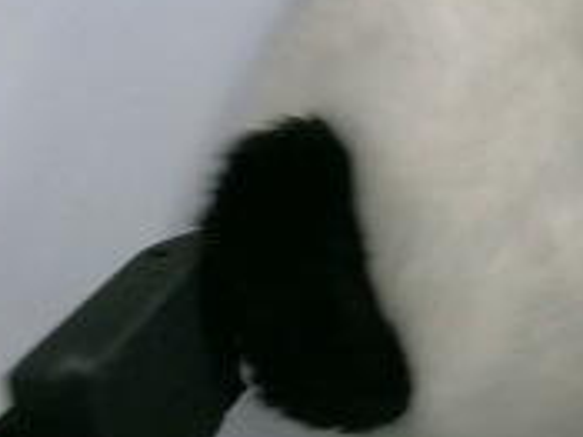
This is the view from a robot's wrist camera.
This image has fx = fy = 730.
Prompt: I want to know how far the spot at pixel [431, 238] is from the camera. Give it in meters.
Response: It's 0.086 m away.

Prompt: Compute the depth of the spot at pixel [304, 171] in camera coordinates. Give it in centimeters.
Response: Maybe 9.1 cm.

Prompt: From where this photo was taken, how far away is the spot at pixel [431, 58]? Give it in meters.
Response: 0.091 m from the camera.

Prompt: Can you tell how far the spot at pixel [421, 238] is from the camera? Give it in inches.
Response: 3.4 in, roughly.

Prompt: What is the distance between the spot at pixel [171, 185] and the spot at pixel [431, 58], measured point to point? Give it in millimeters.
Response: Roughly 120 mm in a straight line.

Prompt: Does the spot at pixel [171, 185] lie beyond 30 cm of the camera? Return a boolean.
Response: false

